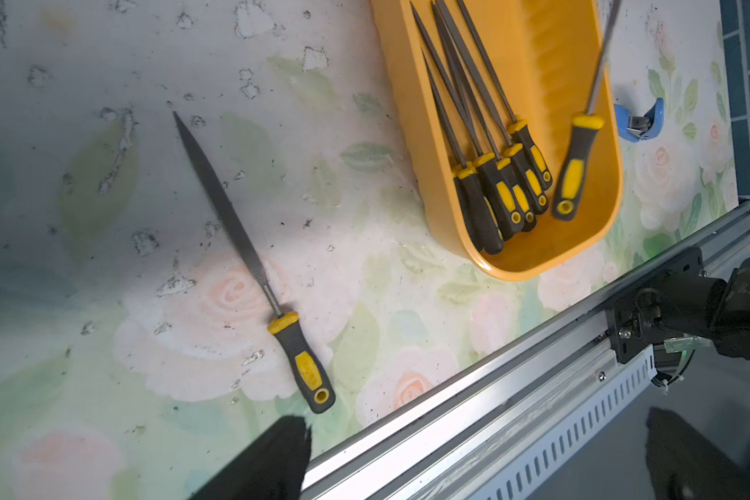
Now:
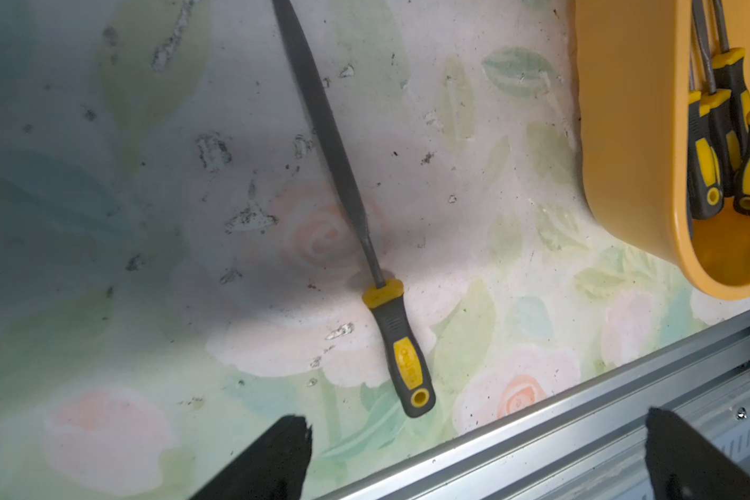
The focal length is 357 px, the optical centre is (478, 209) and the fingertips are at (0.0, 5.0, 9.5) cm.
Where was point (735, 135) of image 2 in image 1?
[533, 173]
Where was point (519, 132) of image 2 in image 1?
[375, 195]
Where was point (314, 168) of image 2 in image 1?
[221, 242]
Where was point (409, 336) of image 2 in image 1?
[308, 351]
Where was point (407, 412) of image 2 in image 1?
[313, 409]
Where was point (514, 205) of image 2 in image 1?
[380, 245]
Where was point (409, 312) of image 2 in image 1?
[307, 334]
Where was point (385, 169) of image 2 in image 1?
[276, 235]
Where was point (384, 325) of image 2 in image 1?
[286, 345]
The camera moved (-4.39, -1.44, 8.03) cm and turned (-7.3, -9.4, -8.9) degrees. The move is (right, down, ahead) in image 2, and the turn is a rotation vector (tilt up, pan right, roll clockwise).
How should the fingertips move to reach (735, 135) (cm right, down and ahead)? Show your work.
Match in image 1: (533, 173)
Lens distortion: small
Without the rotation = (533, 173) rotated by (7.3, 9.4, 8.9) degrees = (606, 138)
Shift in x = 606 - 735 = -129 px
Pixels from centre = 606 - 478 = 128 px
Depth = (focal length * move right - pixels from centre * move ahead) / shift = (357 * (-4.39) - 128 * 8.03) / (-129) = (-1567.23 - 1027.84) / (-129) = -2595.07 / (-129) = 20.1 cm
Right of the camera: about 14.6 cm
Down from the camera: about -3.9 cm
From the fingertips = (right, down, depth) - fingertips = (14.6, -3.9, 20.1) - (0.0, 5.0, 9.5) = (14.6, -8.9, 10.6) cm
Between the fingers? no
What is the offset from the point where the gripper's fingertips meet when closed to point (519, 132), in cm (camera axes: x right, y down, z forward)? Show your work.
Match in image 1: (375, 195)
Lens distortion: small
Without the rotation = (375, 195) rotated by (7.3, 9.4, 8.9) degrees = (442, 139)
Shift in x = 442 - 519 = -77 px
Pixels from centre = 442 - 478 = -36 px
Depth = (focal length * move right - pixels from centre * move ahead) / shift = (357 * (-4.39) - (-36) * 8.03) / (-77) = (-1567.23 - (-289.08)) / (-77) = -1278.15 / (-77) = 16.6 cm
Right of the camera: about 1.9 cm
Down from the camera: about -3.4 cm
From the fingertips = (right, down, depth) - fingertips = (1.9, -3.4, 16.6) - (0.0, 5.0, 9.5) = (1.9, -8.4, 7.1) cm
Between the fingers? no
